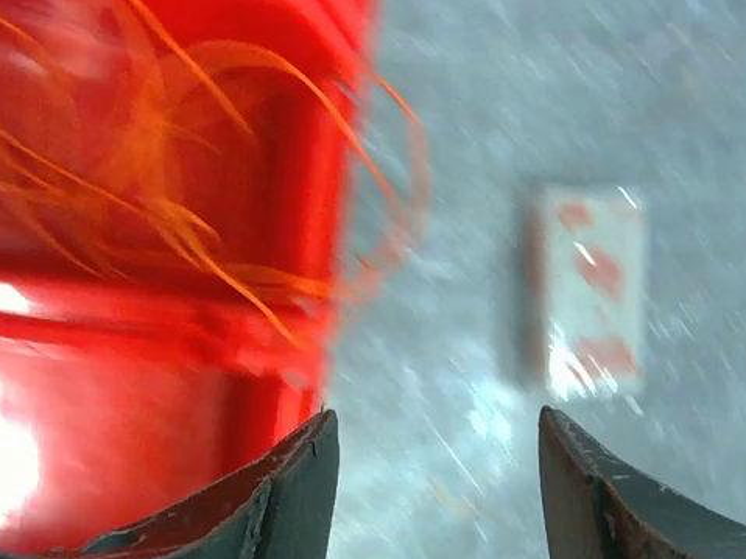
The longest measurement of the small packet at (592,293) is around 11.4 cm.
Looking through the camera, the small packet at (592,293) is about 33.6 cm away.
